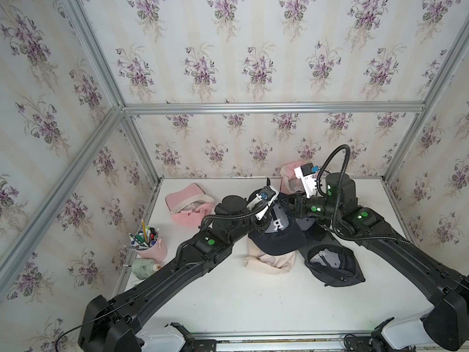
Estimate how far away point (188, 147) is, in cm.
114.1
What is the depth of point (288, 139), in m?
1.131
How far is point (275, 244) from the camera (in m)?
0.830
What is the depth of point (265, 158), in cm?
120.8
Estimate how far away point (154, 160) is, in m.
1.192
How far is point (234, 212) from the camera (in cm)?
55.2
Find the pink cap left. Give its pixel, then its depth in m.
(189, 206), 1.115 m
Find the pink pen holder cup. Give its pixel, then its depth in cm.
(147, 243), 90.5 cm
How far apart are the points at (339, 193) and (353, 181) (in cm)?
4.7
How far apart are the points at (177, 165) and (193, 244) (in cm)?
77.8
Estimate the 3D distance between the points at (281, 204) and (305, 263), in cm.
29.8
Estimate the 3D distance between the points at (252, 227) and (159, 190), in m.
0.750
